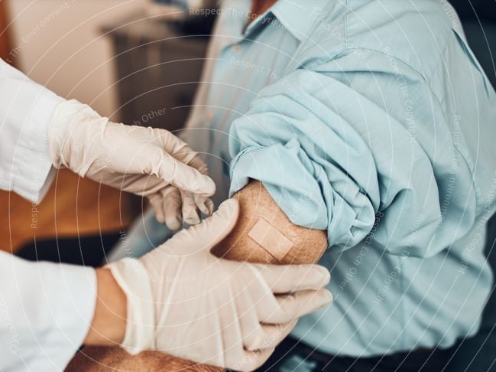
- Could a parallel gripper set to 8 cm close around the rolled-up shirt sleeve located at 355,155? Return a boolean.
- False
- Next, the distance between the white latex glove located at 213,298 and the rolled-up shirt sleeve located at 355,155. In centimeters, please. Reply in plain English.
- Measured in 3D, the distance from the white latex glove located at 213,298 to the rolled-up shirt sleeve located at 355,155 is 18.0 cm.
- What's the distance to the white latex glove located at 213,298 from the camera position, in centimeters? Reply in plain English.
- The white latex glove located at 213,298 sits 64.7 cm from the camera.
